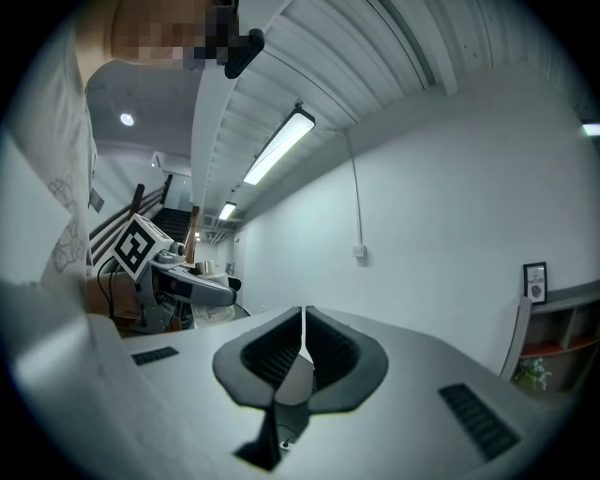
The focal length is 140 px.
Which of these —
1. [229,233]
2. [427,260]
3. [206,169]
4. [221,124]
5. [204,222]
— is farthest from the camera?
[229,233]

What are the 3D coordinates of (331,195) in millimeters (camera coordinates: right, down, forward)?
(283, -398, 1309)

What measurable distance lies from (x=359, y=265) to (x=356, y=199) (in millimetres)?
525

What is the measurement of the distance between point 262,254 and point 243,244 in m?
1.17

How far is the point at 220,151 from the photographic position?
1.53 m

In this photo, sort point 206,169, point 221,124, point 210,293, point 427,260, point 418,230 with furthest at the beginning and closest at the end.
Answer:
point 206,169
point 221,124
point 418,230
point 427,260
point 210,293

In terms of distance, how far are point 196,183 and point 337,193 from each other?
2097 mm

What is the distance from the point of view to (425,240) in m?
0.67

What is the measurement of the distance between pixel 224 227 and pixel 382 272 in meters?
4.19

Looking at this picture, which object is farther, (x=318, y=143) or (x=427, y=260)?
(x=318, y=143)

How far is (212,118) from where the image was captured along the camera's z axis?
896 mm

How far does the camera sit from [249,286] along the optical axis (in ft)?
8.61

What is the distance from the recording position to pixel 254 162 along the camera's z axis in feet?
4.31

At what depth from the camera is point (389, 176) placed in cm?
87.8

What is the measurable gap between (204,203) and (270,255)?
2394 millimetres

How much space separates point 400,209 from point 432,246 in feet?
0.99

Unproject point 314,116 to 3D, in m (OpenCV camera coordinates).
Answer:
(0.126, -1.182, 1.146)

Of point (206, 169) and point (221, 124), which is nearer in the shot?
point (221, 124)

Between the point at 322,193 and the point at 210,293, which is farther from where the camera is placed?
the point at 322,193

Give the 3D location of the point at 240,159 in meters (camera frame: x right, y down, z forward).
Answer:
(-0.844, -1.069, 1.734)

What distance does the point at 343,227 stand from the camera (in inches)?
45.25

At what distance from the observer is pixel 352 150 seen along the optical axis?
3.802 ft

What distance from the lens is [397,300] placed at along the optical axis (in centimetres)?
73.6
